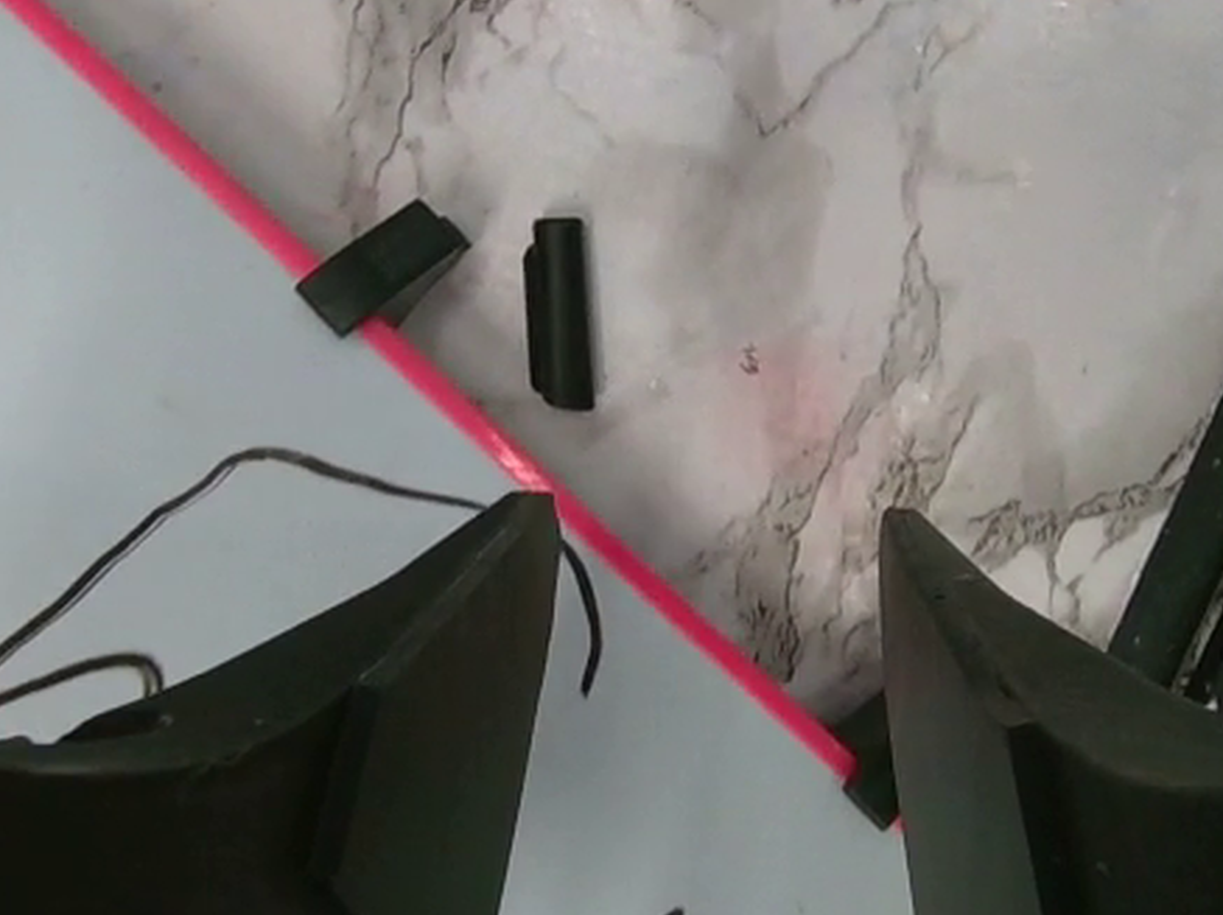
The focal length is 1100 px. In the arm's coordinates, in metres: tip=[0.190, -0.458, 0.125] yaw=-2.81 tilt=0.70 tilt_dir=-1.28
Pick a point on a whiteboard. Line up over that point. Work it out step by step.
Whiteboard: at (82, 328)
Where the gripper would land: (708, 400)
Offset right in the picture: about -0.113 m
Offset up in the picture: about 0.023 m
Picture right, in the arm's axes = (cos(yaw), sin(yaw)) = (cos(-2.81), sin(-2.81)) = (-0.946, -0.326)
Picture up, in the arm's axes = (-sin(yaw), cos(yaw)) = (0.326, -0.946)
Move = offset right * picture right + offset up * picture up = -0.113 * (-0.946, -0.326) + 0.023 * (0.326, -0.946) = (0.114, 0.015) m
Target = tip + move = (0.190, -0.458) + (0.114, 0.015) = (0.304, -0.443) m
Length of the move = sqrt(0.114^2 + 0.015^2) = 0.115 m
Already lined up (within 0.02 m)? 0.115 >= 0.02, so no
